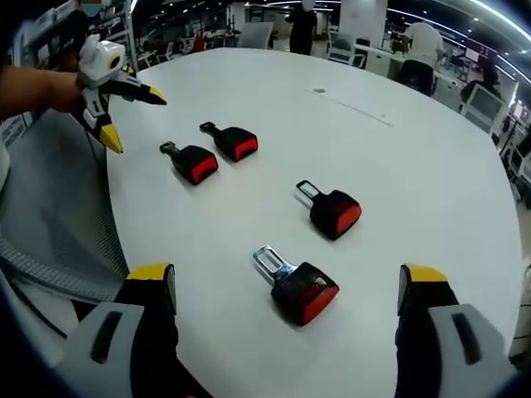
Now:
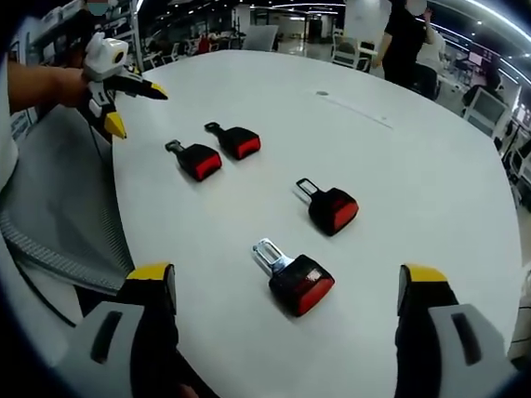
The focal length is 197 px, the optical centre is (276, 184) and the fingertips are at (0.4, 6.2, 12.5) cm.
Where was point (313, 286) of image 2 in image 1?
[318, 295]
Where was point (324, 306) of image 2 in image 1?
[328, 314]
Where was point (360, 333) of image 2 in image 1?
[365, 340]
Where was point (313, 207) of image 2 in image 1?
[315, 211]
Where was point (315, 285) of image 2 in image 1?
[320, 293]
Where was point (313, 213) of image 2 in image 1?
[315, 217]
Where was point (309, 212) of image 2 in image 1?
[310, 216]
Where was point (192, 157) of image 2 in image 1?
[188, 159]
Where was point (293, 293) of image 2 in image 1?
[297, 302]
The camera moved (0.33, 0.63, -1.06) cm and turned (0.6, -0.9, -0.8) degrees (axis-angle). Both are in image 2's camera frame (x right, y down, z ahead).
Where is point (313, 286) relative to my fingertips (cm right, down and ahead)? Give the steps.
In image 1: (318, 295)
Lens distortion: too large to triangulate
Depth by eye ≈ 16.4 cm
Right of the camera ≈ 3.4 cm
Down from the camera ≈ 9.5 cm
Offset = (right, down, depth) - fingertips = (3.4, 9.5, 16.4) - (0.4, 6.2, 12.5) = (3.0, 3.3, 3.9) cm
Between the fingers? no
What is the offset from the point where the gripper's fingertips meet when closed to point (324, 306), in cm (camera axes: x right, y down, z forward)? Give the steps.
In image 1: (328, 314)
Lens distortion: too large to triangulate
Depth by eye ≈ 17.0 cm
Right of the camera ≈ 4.8 cm
Down from the camera ≈ 12.4 cm
Offset = (right, down, depth) - fingertips = (4.8, 12.4, 17.0) - (0.4, 6.2, 12.5) = (4.4, 6.2, 4.5) cm
Between the fingers? no
